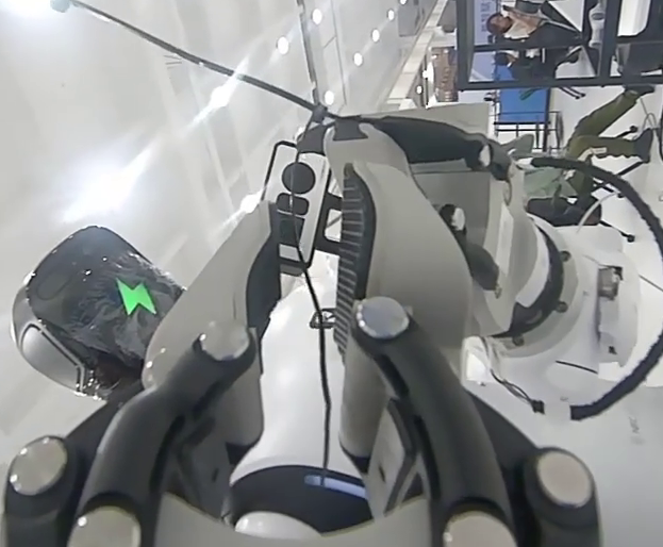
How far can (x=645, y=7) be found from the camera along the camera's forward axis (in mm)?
2092

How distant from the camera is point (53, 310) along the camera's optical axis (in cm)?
54.3

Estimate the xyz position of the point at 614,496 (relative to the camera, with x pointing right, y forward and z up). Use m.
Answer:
(0.247, 0.477, -0.191)

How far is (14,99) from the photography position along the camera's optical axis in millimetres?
4479

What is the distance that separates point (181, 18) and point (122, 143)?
5.579 ft

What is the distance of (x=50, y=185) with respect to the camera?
499.9cm

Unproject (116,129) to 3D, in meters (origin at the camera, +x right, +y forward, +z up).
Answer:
(-2.361, 5.469, 1.624)

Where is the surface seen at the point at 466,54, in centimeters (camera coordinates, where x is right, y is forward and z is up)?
(38.1, 132.0, 58.1)

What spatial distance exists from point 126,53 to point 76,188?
5.419 ft

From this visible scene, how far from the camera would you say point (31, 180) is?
4815 millimetres

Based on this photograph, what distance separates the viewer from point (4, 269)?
480.9 cm

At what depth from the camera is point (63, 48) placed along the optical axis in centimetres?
475.1

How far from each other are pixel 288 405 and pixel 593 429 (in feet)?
0.913

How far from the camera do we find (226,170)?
6.830m

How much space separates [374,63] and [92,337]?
352.01 inches

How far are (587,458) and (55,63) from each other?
5673mm

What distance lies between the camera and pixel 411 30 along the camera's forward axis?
28.882ft
